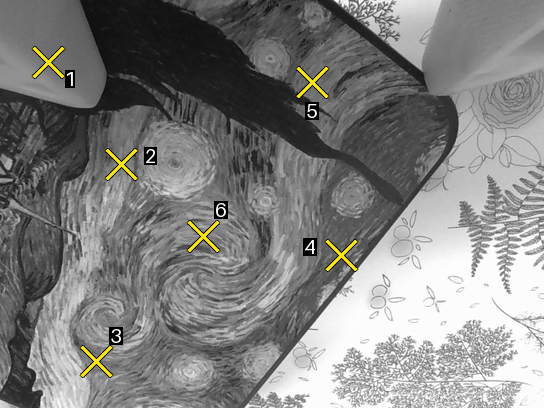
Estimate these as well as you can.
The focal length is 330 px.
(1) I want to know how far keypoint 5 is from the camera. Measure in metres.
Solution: approximately 0.104 m
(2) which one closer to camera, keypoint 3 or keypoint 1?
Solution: keypoint 1
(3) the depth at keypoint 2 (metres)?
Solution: approximately 0.106 m
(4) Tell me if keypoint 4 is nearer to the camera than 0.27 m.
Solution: yes
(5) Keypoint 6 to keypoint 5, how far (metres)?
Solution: approximately 0.063 m
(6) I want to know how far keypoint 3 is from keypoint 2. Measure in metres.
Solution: approximately 0.078 m
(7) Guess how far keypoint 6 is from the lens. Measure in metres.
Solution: approximately 0.116 m
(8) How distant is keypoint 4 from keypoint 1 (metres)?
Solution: approximately 0.101 m
